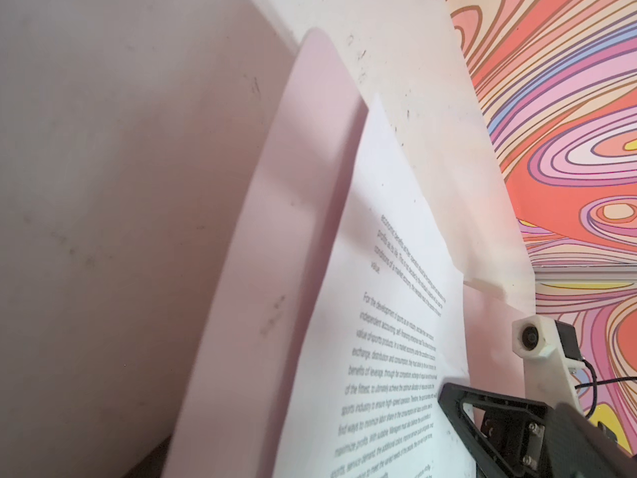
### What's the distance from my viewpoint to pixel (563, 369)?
241 millimetres

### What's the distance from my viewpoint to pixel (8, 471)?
76 millimetres

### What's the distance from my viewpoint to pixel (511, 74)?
389 millimetres

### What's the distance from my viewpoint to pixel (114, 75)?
91 millimetres

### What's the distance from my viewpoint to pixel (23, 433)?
77 millimetres

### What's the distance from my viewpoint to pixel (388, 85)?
202 millimetres

